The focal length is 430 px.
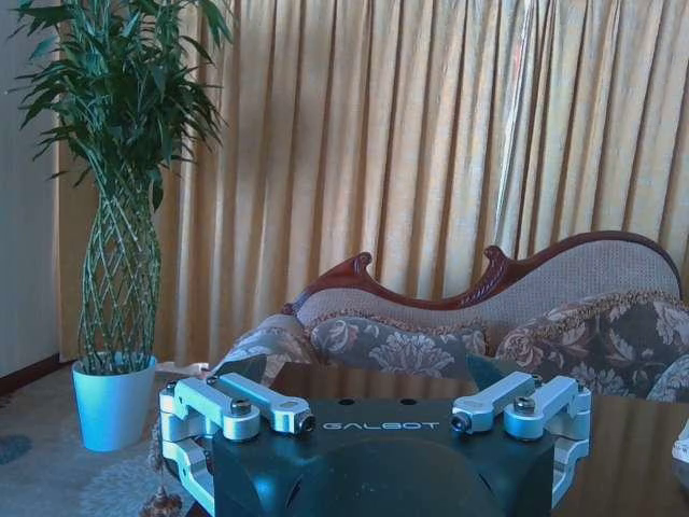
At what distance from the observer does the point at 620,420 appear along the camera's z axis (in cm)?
58.3

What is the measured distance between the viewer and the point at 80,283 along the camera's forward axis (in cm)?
240.5

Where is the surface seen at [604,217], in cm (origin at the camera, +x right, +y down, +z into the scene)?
(142.7, -26.1, 232.6)

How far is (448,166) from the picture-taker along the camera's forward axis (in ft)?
7.577

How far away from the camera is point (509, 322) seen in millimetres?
1765

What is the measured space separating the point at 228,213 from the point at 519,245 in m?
1.640

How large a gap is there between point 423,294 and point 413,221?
16.31 inches

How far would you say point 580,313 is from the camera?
5.184ft

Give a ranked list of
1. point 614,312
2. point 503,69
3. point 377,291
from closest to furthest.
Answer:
point 614,312 → point 377,291 → point 503,69

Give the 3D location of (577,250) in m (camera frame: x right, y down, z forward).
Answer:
(0.988, -0.059, 1.801)

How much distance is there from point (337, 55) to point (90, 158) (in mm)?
1349

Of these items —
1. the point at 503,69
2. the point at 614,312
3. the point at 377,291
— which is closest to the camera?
the point at 614,312

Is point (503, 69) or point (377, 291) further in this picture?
point (503, 69)

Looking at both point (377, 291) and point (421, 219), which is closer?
point (377, 291)

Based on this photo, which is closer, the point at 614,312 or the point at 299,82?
the point at 614,312

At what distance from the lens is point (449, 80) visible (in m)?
2.265

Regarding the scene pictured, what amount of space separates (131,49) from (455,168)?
1.605 m

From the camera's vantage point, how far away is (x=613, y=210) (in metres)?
2.317

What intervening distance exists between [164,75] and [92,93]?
31.2 centimetres

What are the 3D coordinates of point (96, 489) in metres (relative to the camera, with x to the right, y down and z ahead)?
(-0.915, 0.826, 1.541)

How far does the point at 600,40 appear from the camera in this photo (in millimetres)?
2228

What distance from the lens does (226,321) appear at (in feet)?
8.127

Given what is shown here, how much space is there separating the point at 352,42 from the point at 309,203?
89.3cm
